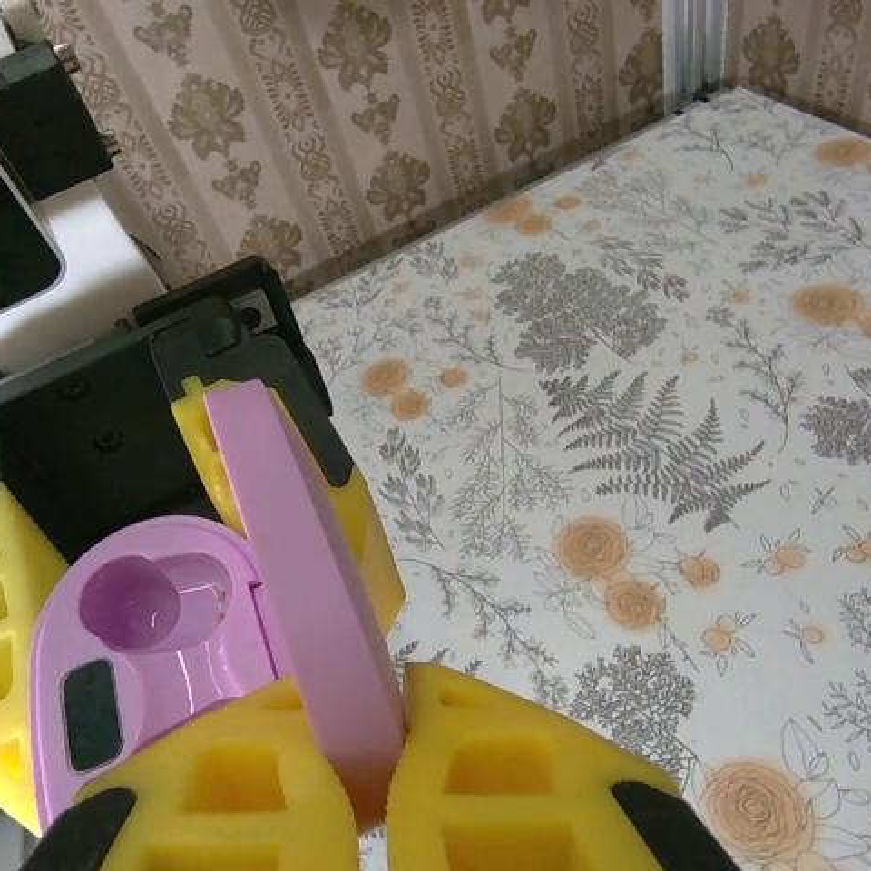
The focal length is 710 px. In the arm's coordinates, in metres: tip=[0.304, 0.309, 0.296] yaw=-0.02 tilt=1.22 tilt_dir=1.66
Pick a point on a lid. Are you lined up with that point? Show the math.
Lid: pixel (313, 579)
Where the gripper would land if it went straight down: (371, 704)
Offset right in the picture ≈ 0.002 m
Offset up in the picture ≈ 0.001 m
Picture right, in the arm's axes = (cos(yaw), sin(yaw)) = (cos(-0.02), sin(-0.02)) = (1.000, -0.020)
Picture up, in the arm's axes = (-sin(yaw), cos(yaw)) = (0.020, 1.000)
Move = offset right * picture right + offset up * picture up = 0.002 * (1.000, -0.020) + 0.001 * (0.020, 1.000) = (0.002, 0.001) m
Goal = tip + move = (0.304, 0.309) + (0.002, 0.001) = (0.306, 0.310) m
Distance to move = sqrt(0.002^2 + 0.001^2) = 0.002 m
Lined up (within 0.02 m)? 0.002 < 0.02, so yes
